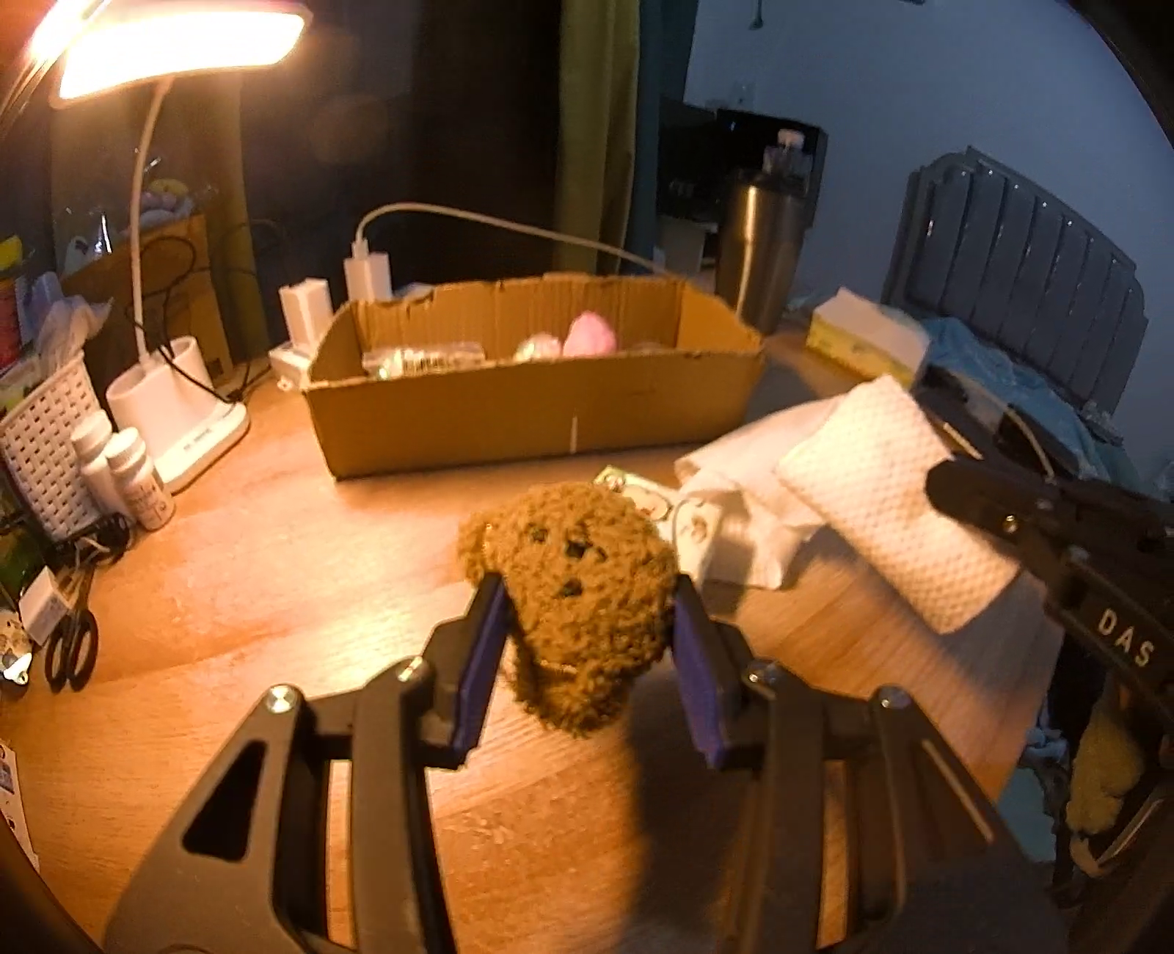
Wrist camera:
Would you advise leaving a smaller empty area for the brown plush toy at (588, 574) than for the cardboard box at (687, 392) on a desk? yes
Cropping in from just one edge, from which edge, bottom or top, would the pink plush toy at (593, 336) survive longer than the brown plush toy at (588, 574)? bottom
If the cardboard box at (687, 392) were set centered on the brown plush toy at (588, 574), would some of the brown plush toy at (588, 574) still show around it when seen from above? no
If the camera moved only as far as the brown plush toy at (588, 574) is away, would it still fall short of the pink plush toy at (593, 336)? yes
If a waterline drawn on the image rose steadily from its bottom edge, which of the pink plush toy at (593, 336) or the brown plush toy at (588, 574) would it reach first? the brown plush toy
